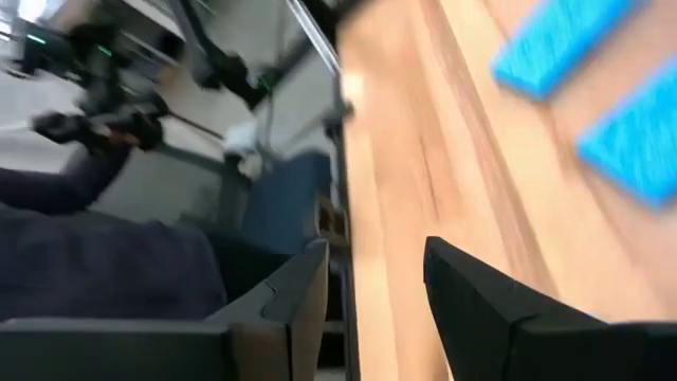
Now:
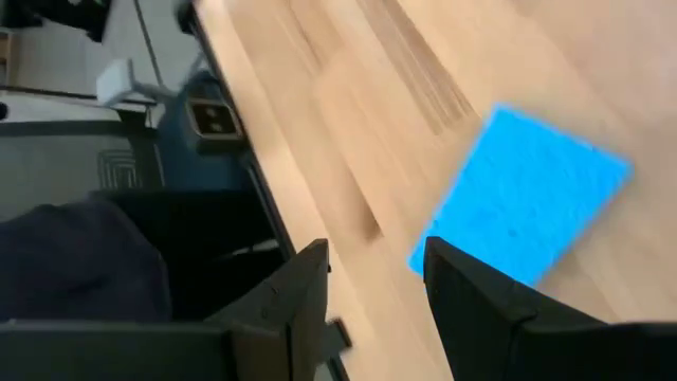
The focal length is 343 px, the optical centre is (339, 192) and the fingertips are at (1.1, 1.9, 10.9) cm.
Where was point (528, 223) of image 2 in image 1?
out of view
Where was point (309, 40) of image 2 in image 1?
[434, 194]
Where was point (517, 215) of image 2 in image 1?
out of view
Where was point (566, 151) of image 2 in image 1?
out of view
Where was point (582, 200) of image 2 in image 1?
out of view
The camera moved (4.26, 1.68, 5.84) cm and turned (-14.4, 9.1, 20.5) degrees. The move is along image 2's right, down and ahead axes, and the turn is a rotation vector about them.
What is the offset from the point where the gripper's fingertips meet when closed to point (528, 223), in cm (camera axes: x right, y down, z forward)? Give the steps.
Same point in image 1: out of view, so can't triangulate
Depth: about 15.4 cm
Right of the camera = (x - centre x) * depth / focal length = (528 - 339) * 15.4 / 343 = 8.5 cm
Down from the camera = (y - centre y) * depth / focal length = (223 - 192) * 15.4 / 343 = 1.4 cm
Offset = (right, down, depth) - fingertips = (8.5, 1.4, 15.4) - (1.1, 1.9, 10.9) = (7.4, -0.5, 4.5) cm
Would closing now pinch that exact spot? no
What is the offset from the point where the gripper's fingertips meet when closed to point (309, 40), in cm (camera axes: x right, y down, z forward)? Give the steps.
Same point in image 1: (434, 194)
Lens distortion: small
Corrected for the turn = (434, 194) rotated by (14.4, -9.1, -20.5) degrees = (360, 84)
Parallax in x = 360 - 309 = 51 px
Pixels from centre = 360 - 339 = 21 px
Depth = (focal length * move right - pixels from centre * move ahead) / parallax = (343 * 4.26 - 21 * 5.84) / 51 = (1461.18 - 122.64) / 51 = 1338.54 / 51 = 26.2 cm
Right of the camera = (x - centre x) * depth / focal length = (309 - 339) * 26.2 / 343 = -2.3 cm
Down from the camera = (y - centre y) * depth / focal length = (40 - 192) * 26.2 / 343 = -11.6 cm
Offset = (right, down, depth) - fingertips = (-2.3, -11.6, 26.2) - (1.1, 1.9, 10.9) = (-3.4, -13.5, 15.3) cm
Would closing now pinch that exact spot? no
